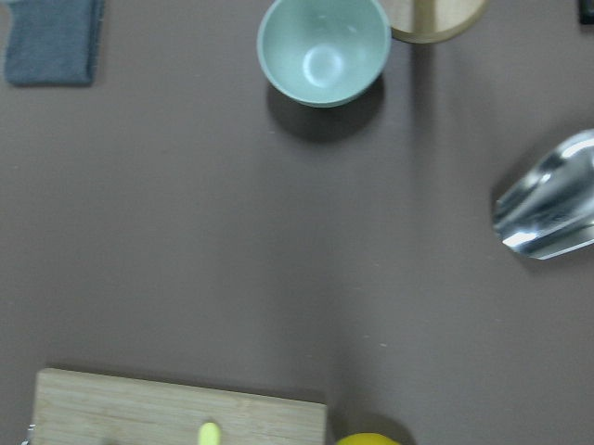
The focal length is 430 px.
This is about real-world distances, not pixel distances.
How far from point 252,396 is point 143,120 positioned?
345 mm

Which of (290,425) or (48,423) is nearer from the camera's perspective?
(290,425)

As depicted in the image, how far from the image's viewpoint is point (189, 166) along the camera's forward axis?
50.6cm

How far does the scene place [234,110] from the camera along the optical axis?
0.505 meters

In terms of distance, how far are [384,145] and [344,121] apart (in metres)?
0.052

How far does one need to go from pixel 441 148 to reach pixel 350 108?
11.0 centimetres

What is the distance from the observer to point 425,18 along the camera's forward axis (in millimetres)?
474

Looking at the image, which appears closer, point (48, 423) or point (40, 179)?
point (48, 423)

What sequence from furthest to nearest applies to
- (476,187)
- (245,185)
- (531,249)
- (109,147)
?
(109,147)
(245,185)
(476,187)
(531,249)

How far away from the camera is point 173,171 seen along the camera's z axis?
509 millimetres

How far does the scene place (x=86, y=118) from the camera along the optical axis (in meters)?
0.534

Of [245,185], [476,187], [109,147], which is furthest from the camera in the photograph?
[109,147]

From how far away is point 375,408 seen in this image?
44.4 cm

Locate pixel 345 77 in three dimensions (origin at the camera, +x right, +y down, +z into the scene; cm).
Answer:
(5.3, -16.2, 48.3)

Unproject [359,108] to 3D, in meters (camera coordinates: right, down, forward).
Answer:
(0.069, -0.126, 0.482)

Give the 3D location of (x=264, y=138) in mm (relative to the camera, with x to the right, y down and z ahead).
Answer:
(-39, -95, 495)

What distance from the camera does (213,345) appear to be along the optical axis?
0.478 m

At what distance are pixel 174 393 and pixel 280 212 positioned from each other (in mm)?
227

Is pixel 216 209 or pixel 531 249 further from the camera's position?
pixel 216 209

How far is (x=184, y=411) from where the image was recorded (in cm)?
45.8

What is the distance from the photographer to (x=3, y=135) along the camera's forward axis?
1.804 ft

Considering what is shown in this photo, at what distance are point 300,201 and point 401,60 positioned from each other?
0.195 m

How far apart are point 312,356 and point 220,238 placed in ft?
0.543
